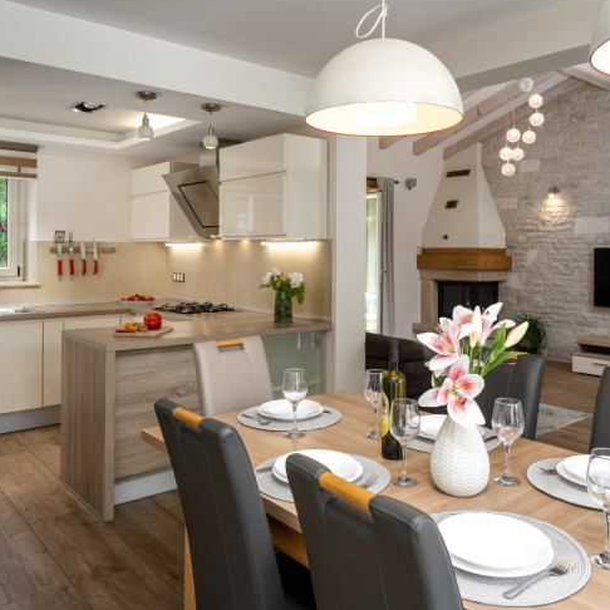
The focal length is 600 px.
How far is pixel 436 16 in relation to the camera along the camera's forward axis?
279 cm

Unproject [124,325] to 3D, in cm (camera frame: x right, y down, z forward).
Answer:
(-102, 12, 346)

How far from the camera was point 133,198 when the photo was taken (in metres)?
5.63

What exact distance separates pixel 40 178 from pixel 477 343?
4.71 meters

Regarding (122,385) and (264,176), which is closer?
(122,385)

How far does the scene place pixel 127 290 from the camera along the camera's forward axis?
5.70 meters

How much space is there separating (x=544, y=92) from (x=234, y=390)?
20.7 ft

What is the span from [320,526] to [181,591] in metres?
1.62

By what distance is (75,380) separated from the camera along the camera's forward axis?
3.30 m

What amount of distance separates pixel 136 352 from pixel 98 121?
96.6 inches

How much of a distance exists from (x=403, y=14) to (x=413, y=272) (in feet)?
18.4

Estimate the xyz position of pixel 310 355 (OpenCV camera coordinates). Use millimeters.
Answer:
(39, 331, 3916)

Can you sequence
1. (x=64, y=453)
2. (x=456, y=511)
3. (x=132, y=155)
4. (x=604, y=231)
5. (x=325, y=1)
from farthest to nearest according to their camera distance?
(x=604, y=231) → (x=132, y=155) → (x=64, y=453) → (x=325, y=1) → (x=456, y=511)

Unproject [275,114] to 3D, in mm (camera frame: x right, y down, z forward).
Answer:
(-182, -1187, 3707)

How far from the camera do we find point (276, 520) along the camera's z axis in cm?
148

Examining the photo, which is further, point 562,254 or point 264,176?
point 562,254

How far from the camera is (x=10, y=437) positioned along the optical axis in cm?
436

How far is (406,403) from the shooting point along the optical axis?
148 centimetres

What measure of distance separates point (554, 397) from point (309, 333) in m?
3.03

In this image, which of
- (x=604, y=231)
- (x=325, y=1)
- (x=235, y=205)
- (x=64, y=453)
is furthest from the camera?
(x=604, y=231)

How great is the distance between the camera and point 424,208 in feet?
27.3

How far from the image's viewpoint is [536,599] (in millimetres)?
981

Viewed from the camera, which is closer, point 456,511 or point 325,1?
point 456,511
